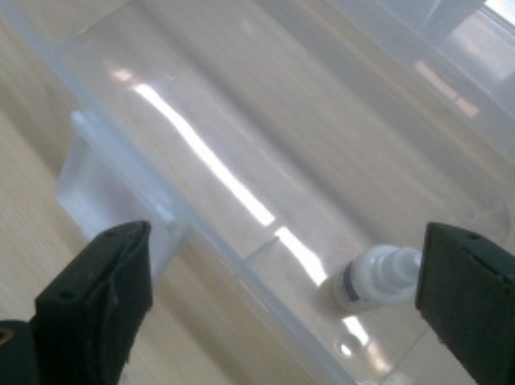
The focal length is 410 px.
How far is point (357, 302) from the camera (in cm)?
21.8
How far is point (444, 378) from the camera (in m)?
0.239
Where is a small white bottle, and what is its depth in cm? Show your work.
Location: (376, 280)
Endpoints: (372, 248), (383, 304)
Size in the image = √((383 − 372)² + (304 − 248)²) = 57 px
Real size ≈ 2.7 cm
Depth = focal length × real size / size in the image = 410 × 2.7 / 57 = 19.4 cm
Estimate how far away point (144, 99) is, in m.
0.281
